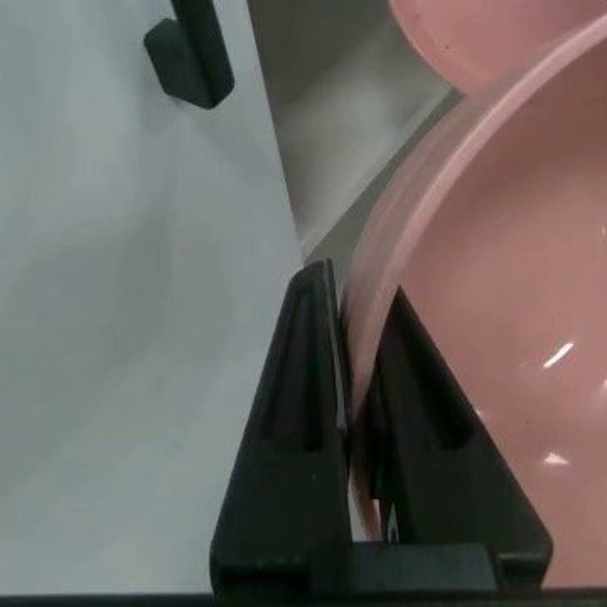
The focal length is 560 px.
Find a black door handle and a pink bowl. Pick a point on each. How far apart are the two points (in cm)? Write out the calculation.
Black door handle: at (182, 42), depth ≈ 16.7 cm
Pink bowl: at (602, 235), depth ≈ 15.5 cm
Gap in the image plane ≈ 13.4 cm
Depth gap = 16.7 - 15.5 = 1.2 cm
Total distance = √(gap in the image plane² + depth gap²) = √(13.4² + 1.2²) = 13.5 cm
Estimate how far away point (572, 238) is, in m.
0.15
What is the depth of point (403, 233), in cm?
9.3
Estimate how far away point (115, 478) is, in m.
0.29
